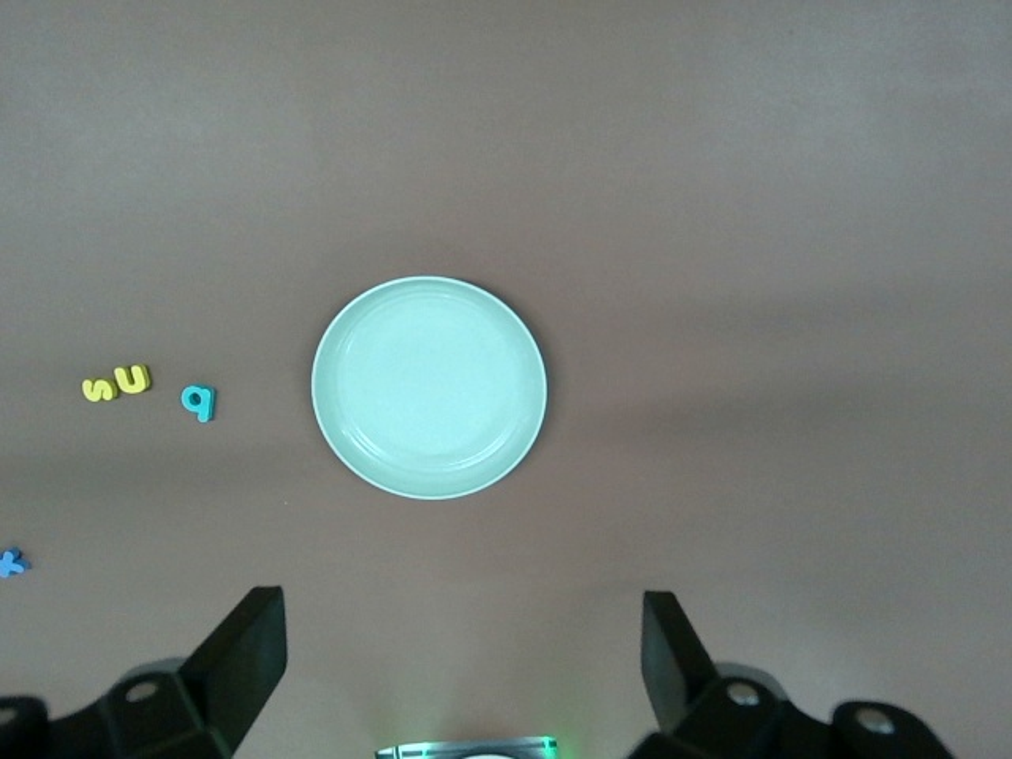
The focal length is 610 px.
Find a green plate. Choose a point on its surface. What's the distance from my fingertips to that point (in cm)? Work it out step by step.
Where the fingertips would meet: at (469, 604), depth ~ 16.4 cm
Green plate: at (429, 386), depth ~ 53.9 cm
Forward = object depth - fingertip depth = 53.9 - 16.4 = 37.5 cm
Right of the fingertips ~ -6.0 cm
Down from the fingertips ~ -5.6 cm
Total distance = sqrt(forward**2 + right**2 + down**2) = sqrt(37.5**2 + (-6.0)**2 + (-5.6)**2) = 38.4 cm
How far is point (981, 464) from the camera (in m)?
0.58
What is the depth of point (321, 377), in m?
0.52
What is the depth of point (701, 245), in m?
0.51
